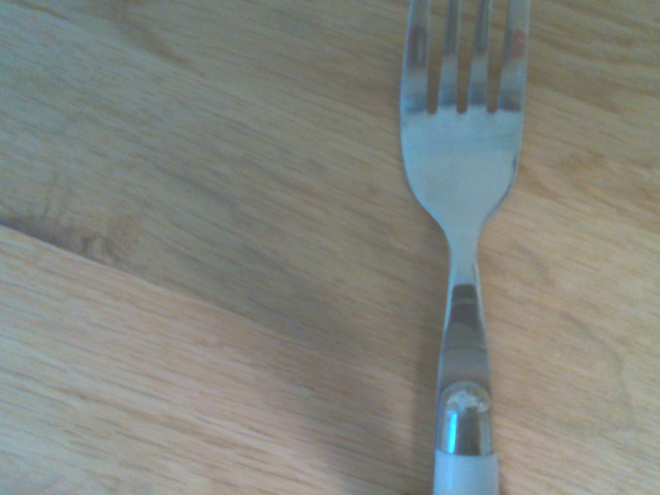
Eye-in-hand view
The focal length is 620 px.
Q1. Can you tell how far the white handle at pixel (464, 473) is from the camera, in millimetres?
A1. 135 mm

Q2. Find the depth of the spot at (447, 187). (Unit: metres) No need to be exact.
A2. 0.14 m

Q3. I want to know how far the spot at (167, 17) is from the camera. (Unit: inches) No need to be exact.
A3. 6 in

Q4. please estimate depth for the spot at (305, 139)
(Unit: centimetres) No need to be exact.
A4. 15 cm

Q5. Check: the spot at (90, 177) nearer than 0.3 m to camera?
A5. yes

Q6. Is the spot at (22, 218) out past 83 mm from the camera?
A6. yes

